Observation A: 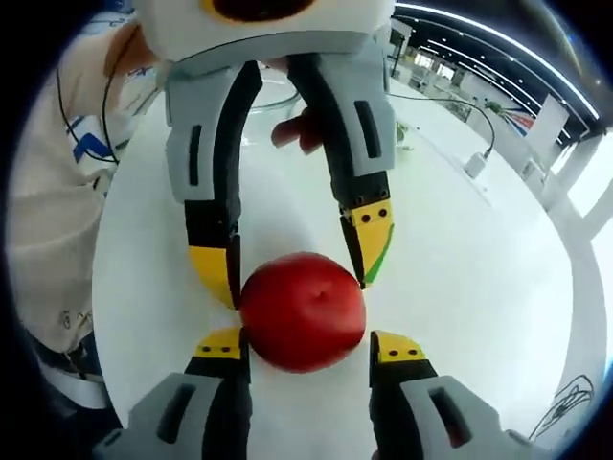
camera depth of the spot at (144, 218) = 5.9 in
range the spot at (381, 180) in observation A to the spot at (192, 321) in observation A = 5.9 in
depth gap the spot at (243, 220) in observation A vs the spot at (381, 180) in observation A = 3.0 in
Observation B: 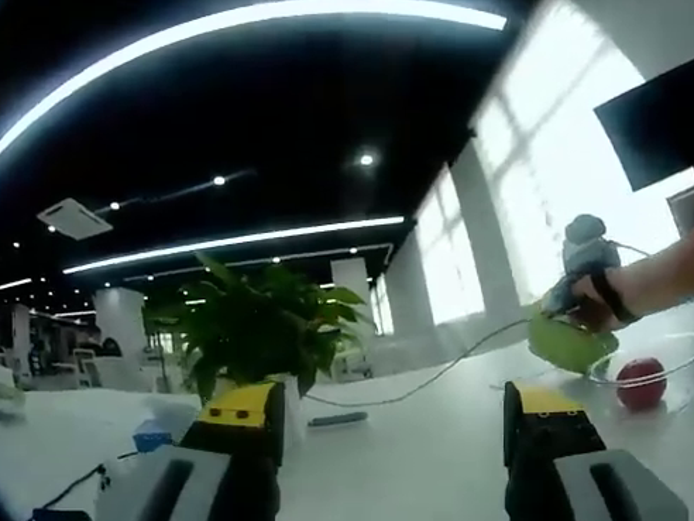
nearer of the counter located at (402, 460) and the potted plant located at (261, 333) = The counter
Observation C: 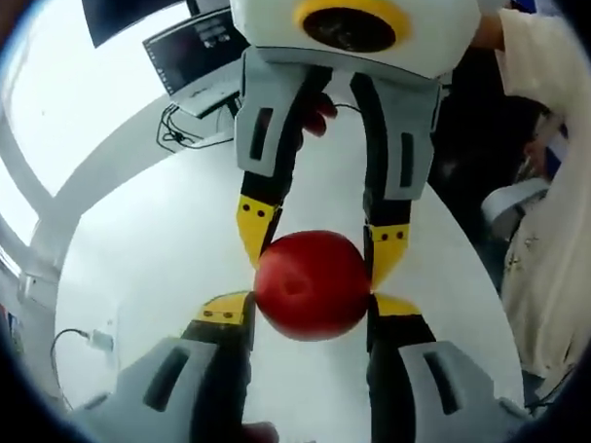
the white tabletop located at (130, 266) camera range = 12.0 in
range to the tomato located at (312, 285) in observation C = 4.0 in
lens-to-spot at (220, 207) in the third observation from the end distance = 3.5 in
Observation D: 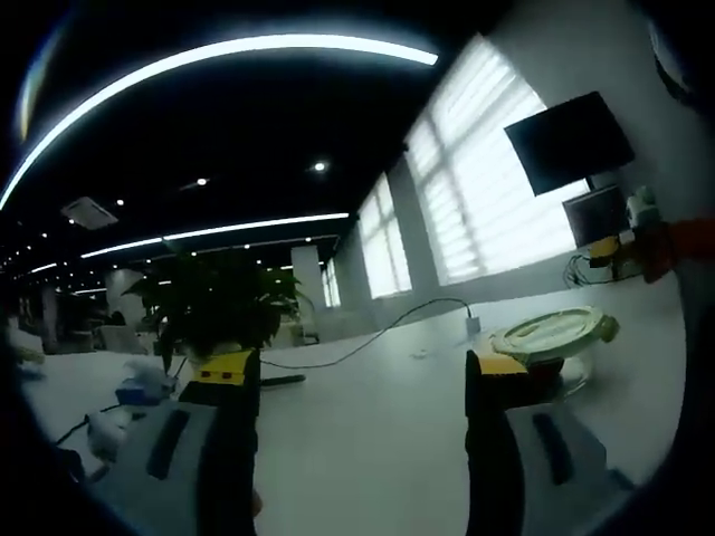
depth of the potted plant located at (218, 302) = 13.3 in
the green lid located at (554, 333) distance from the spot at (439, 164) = 89.0 in
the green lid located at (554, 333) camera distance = 8.2 in
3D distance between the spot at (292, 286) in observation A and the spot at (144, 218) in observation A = 7.1 in
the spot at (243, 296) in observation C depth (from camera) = 4.1 in
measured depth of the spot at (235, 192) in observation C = 13.3 in
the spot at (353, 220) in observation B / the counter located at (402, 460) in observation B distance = 162.5 in
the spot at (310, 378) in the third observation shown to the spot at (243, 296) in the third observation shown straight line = 5.3 in
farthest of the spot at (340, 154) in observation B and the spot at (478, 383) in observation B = The spot at (340, 154) in observation B
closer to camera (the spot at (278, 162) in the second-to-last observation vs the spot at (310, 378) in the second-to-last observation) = The spot at (278, 162) in the second-to-last observation
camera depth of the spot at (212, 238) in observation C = 11.5 in
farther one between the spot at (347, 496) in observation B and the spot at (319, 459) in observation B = The spot at (319, 459) in observation B
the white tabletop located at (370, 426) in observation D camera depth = 9.7 in
